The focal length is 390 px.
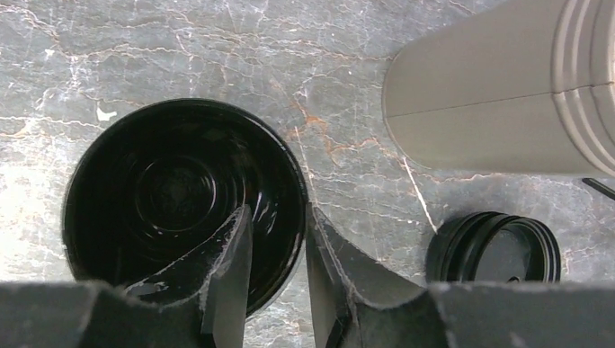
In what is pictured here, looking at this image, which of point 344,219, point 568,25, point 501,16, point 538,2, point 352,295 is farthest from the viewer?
point 344,219

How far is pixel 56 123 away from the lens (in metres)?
0.217

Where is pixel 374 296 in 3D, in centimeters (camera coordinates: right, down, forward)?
(1.2, 2.1, 6.9)

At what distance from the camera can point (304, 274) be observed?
0.277 metres

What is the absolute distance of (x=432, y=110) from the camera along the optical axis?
24.3cm

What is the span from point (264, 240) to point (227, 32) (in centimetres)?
15.0

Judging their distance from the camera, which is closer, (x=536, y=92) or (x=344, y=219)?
(x=536, y=92)

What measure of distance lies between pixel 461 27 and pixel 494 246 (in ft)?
0.509

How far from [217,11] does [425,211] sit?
0.212m

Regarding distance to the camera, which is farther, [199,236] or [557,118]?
[199,236]

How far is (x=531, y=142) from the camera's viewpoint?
0.628 feet

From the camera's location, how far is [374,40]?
0.288 m

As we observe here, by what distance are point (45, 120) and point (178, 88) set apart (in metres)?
0.079

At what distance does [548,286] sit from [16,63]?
0.265 meters

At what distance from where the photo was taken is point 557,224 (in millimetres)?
362

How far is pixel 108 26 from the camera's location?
0.224 metres

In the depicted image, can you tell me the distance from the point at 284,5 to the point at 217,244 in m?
0.208

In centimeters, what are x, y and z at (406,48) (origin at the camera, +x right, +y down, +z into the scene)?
(7.1, -9.1, 28.6)

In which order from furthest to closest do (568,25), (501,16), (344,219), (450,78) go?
(344,219)
(450,78)
(501,16)
(568,25)

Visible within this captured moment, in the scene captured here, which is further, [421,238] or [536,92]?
[421,238]

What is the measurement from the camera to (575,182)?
36.8 centimetres

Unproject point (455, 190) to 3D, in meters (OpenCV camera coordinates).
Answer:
(0.118, 0.013, 0.320)

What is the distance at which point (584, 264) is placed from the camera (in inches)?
14.83
